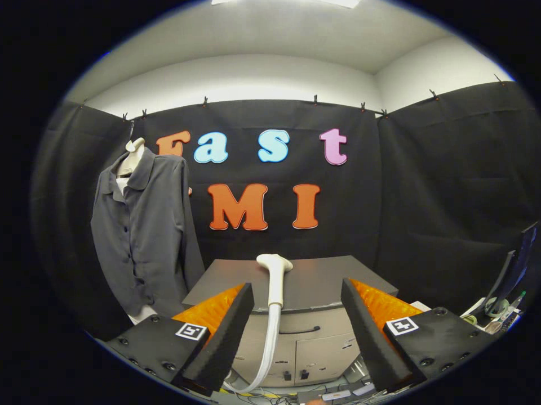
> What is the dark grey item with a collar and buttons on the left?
It is a shirt or light jacket on a hanger.
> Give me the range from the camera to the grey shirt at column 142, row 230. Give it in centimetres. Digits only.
46.1
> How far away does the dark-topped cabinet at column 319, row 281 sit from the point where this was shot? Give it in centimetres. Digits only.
48.0
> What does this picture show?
A wide-angle view from a gripper shows a white steamer head with a hose on a dark-topped cabinet, a dark grey shirt hanging to the left, and black curtains with colourful letters behind.
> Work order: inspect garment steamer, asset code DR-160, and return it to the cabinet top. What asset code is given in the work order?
DR-160
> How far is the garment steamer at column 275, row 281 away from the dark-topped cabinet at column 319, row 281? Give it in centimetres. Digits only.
14.1
